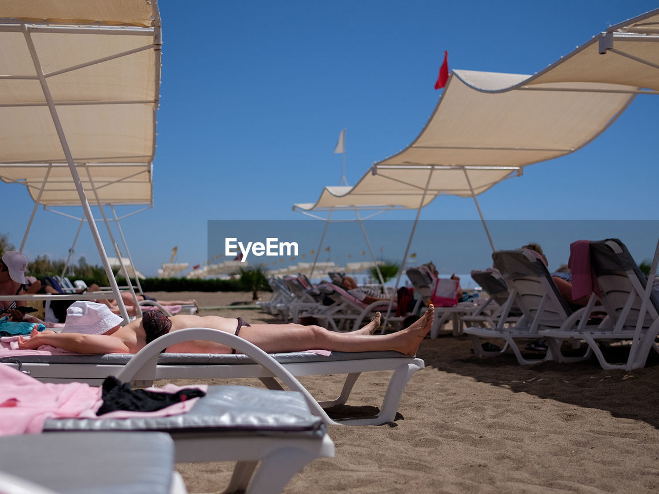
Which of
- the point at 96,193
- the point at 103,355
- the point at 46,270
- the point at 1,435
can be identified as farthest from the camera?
the point at 46,270

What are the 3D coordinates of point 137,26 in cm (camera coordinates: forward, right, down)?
(362, -115, -132)

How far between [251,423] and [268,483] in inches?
7.1

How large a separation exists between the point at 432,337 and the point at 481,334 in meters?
2.77

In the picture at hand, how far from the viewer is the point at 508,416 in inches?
139

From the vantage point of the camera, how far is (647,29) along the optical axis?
4.36 meters

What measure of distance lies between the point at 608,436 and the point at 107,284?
16.8 metres

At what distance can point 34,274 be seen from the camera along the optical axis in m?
18.4

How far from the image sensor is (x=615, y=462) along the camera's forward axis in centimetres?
264

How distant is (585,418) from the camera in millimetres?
3434

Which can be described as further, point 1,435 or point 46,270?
point 46,270

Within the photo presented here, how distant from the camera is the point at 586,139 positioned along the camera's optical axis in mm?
7577

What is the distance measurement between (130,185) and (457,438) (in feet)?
27.4

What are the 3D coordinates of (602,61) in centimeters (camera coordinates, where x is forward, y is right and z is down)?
(486, 216, -147)

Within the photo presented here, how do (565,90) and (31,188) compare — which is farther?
(31,188)

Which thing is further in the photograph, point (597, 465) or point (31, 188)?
point (31, 188)

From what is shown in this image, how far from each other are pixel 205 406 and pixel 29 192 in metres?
8.78

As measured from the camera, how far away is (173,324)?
342 centimetres

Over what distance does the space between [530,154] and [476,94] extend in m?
2.23

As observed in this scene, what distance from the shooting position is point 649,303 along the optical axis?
491 cm

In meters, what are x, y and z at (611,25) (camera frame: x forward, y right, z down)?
(4.23, 1.94, -1.53)

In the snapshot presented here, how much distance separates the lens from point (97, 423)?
63.2 inches

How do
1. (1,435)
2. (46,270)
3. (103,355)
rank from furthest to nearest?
(46,270)
(103,355)
(1,435)
